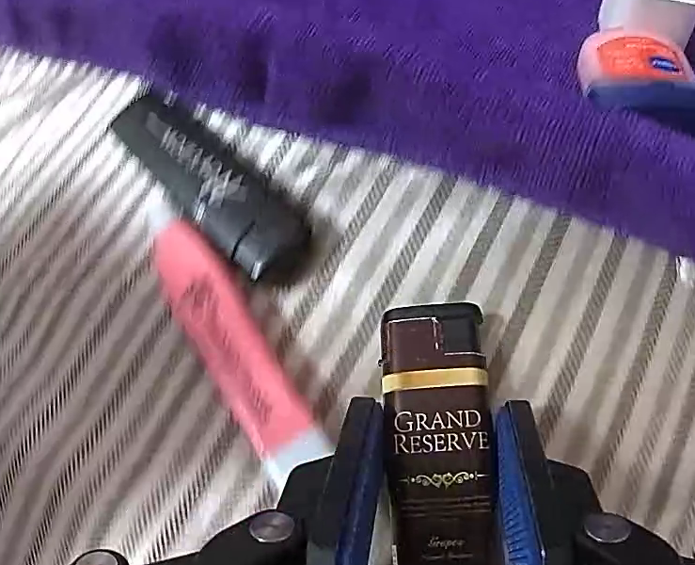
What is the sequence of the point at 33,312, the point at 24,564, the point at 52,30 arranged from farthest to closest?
the point at 52,30, the point at 33,312, the point at 24,564

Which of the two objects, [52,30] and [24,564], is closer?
[24,564]

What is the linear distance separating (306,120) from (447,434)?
91 mm

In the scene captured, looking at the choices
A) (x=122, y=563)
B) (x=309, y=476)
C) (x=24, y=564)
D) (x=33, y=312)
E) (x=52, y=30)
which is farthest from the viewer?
(x=52, y=30)

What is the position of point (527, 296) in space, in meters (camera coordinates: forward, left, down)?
(0.135, -0.043, 0.003)

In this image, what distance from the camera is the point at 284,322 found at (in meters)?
0.140

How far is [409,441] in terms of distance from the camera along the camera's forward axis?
0.112m

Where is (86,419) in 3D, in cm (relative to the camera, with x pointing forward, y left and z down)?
(13.7, 6.9, 3.5)

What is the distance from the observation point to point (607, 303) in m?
0.131

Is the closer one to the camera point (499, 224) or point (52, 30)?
point (499, 224)

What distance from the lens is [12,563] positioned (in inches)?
4.77

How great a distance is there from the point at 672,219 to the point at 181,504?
13.1 centimetres

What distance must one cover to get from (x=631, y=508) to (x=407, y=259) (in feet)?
0.263

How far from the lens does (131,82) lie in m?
0.184

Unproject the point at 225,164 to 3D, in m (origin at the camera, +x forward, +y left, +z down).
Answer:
(0.151, 0.033, -0.031)

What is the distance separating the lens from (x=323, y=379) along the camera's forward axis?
0.133m

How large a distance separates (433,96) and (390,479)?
0.083 meters

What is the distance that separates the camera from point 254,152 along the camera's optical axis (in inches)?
6.41

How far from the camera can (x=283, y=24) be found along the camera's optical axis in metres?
0.133

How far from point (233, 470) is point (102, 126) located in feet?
0.396

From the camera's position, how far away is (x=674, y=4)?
13.1cm

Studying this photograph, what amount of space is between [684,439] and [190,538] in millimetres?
117

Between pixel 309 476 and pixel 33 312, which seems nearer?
pixel 309 476
